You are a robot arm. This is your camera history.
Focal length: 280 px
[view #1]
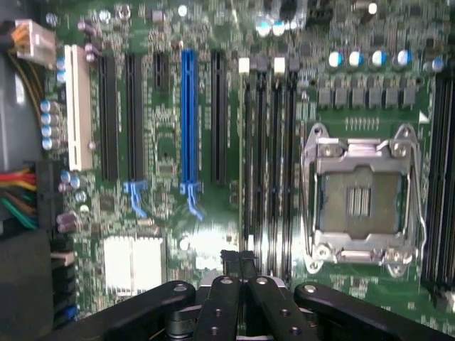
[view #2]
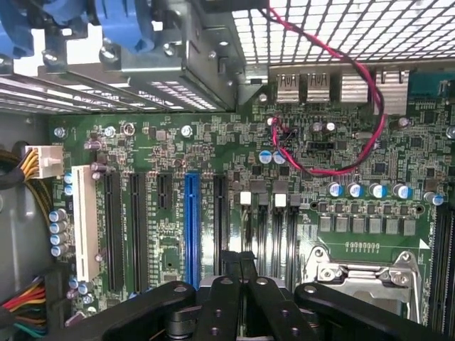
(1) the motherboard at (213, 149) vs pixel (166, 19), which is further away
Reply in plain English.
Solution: I'd go with the motherboard at (213, 149).
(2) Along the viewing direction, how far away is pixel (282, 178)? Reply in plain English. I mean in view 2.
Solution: Roughly 19.2cm.
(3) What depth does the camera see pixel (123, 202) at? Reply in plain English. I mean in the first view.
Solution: Roughly 21.2cm.
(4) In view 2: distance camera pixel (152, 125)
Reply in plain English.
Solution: It's about 20.2cm away.
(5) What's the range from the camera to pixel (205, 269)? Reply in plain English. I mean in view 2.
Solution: The camera is 20.6cm from pixel (205, 269).
